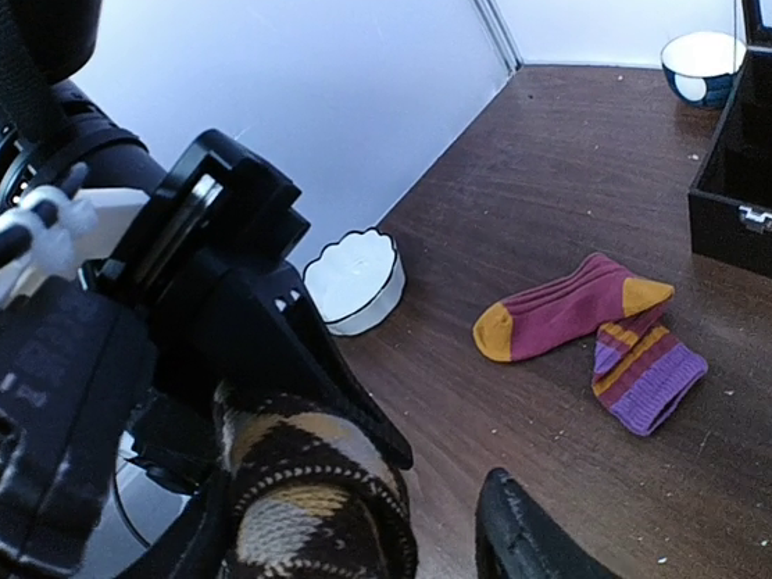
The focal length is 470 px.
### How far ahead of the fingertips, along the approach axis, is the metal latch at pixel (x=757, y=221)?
185 millimetres.

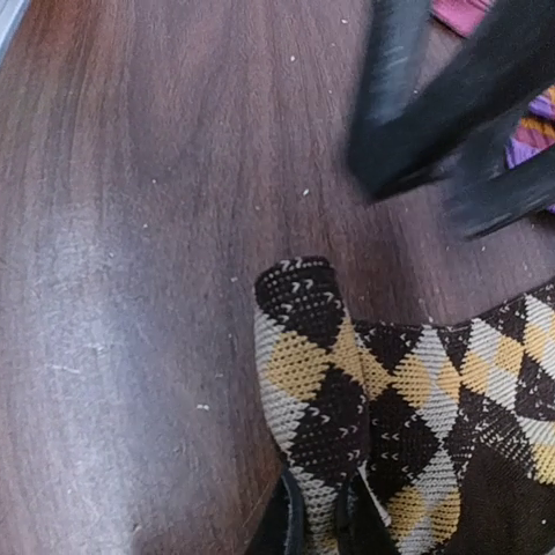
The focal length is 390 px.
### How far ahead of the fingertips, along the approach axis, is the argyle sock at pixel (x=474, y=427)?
21 millimetres.

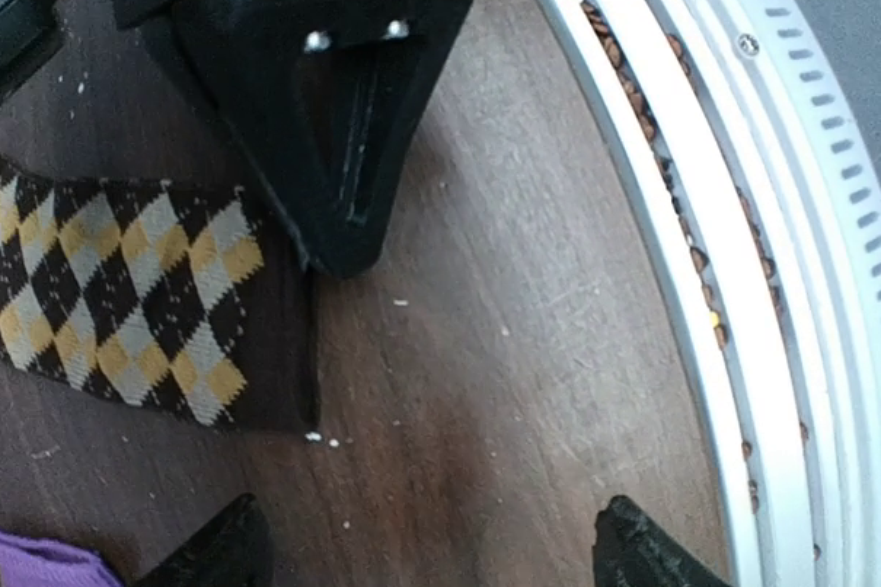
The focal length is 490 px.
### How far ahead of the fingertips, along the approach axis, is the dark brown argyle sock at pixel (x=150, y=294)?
68 millimetres.

